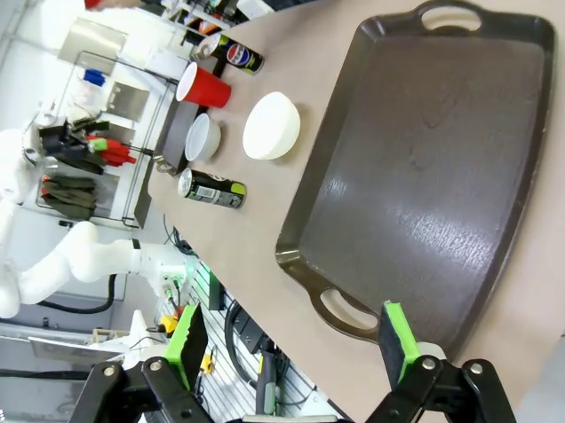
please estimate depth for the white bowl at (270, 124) About 48.5 cm
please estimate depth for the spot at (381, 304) About 33.7 cm
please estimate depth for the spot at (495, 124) About 26.8 cm
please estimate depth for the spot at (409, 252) About 32.4 cm
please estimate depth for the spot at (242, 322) About 74.4 cm
